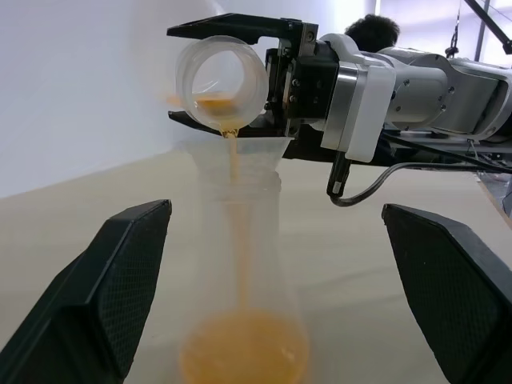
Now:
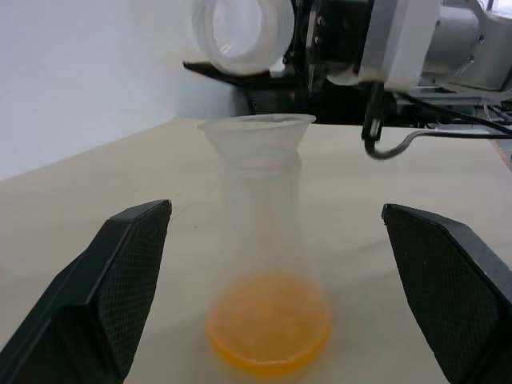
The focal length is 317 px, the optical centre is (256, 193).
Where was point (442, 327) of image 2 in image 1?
on the gripper
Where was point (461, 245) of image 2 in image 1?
on the gripper
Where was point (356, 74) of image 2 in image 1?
moved
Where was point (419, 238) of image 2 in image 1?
on the gripper
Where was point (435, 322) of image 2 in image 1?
on the gripper
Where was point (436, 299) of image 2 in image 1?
on the gripper
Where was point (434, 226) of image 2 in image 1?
on the gripper
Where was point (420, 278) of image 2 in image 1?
on the gripper
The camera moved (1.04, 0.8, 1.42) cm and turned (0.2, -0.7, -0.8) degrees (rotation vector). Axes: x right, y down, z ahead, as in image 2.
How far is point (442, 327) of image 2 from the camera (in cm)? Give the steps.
Match in image 1: it moves with the camera, so can't triangulate
Estimated depth: about 6.9 cm
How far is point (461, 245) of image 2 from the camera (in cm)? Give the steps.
Match in image 1: it moves with the camera, so can't triangulate
Estimated depth: about 6.8 cm
